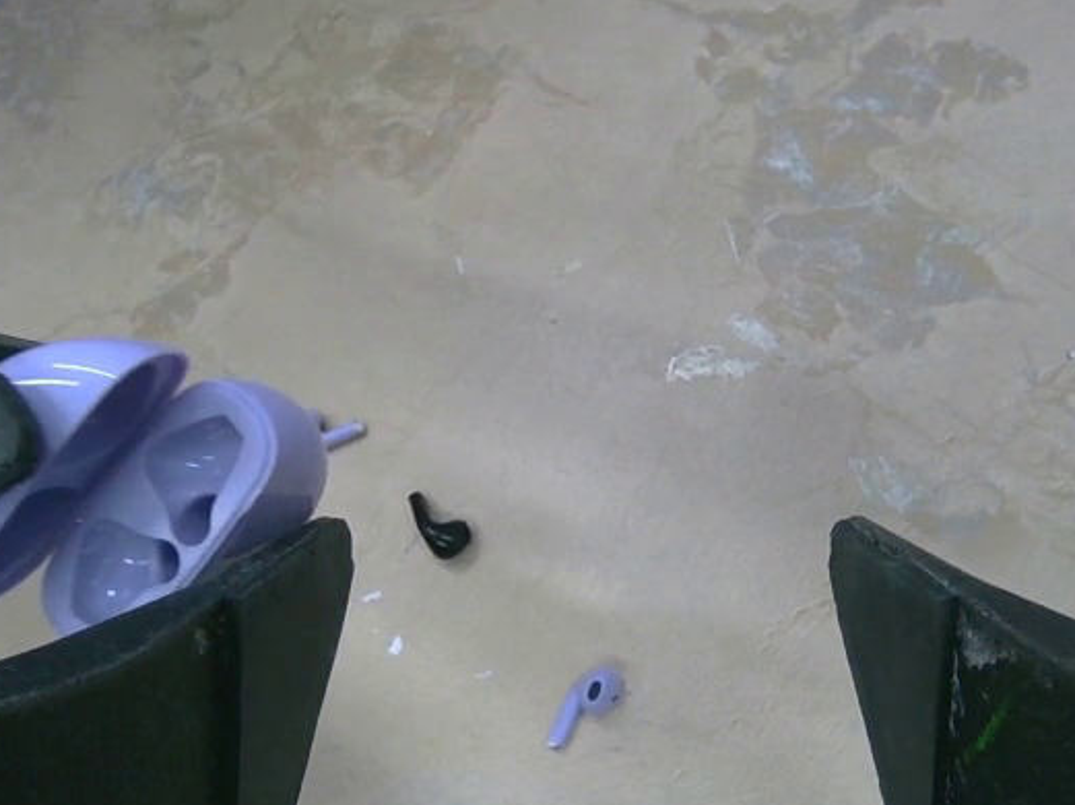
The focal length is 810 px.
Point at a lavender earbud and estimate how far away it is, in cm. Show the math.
Pixel: (593, 696)
Endpoints: (551, 729), (621, 673)
Apparent size = sqrt((621 - 551)**2 + (729 - 673)**2) = 90 px
Real size ~ 3.1 cm
Depth = focal length * real size / apparent size = 810 * 3.1 / 90 = 27.9 cm
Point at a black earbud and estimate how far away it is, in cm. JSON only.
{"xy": [446, 537], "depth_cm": 29.5}
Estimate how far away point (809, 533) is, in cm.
26.7
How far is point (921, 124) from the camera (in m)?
0.300
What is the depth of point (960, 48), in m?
0.305
